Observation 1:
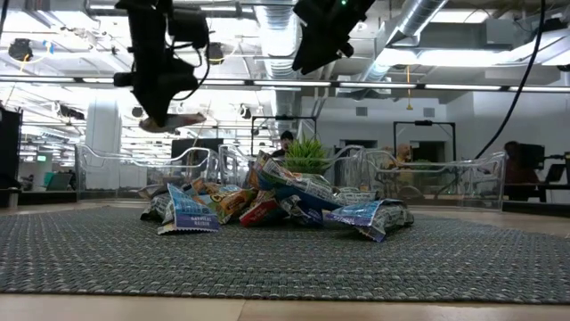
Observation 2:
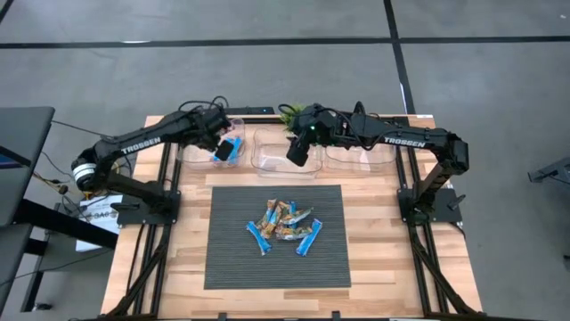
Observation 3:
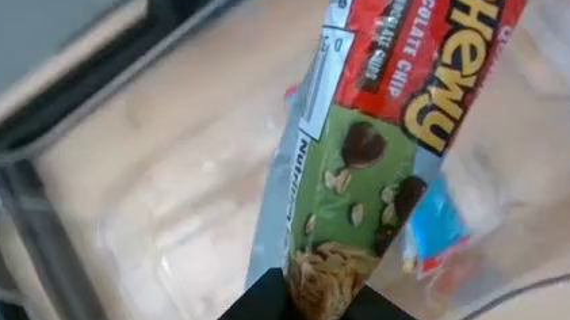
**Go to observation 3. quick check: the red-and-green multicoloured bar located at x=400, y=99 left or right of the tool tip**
right

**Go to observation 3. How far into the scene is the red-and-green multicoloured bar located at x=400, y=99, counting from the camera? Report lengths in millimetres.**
69 mm

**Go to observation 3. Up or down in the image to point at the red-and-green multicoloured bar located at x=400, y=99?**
up

